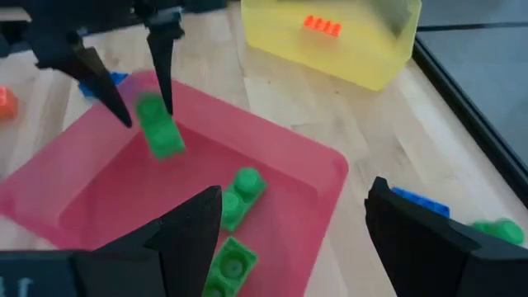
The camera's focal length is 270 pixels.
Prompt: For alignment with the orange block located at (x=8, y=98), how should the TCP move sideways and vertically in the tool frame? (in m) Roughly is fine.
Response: left: 0.33; up: 0.00

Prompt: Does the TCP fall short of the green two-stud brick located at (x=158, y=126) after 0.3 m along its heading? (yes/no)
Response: No

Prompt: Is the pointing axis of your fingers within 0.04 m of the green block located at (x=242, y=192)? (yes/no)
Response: No

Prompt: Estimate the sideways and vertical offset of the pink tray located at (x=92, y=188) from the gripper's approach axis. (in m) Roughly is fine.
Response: left: 0.20; down: 0.08

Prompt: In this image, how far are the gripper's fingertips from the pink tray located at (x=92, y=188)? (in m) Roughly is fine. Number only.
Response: 0.26

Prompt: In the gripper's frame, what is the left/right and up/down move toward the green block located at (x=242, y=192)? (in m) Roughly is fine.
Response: left: 0.03; down: 0.08

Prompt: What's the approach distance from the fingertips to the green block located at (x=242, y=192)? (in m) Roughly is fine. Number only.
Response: 0.14

